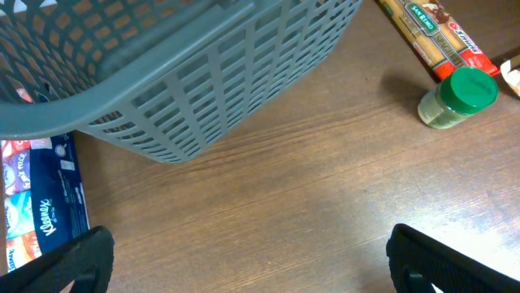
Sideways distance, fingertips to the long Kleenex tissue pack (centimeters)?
Left by 27.7 cm.
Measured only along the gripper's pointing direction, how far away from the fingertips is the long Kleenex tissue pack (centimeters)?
20.0 cm.
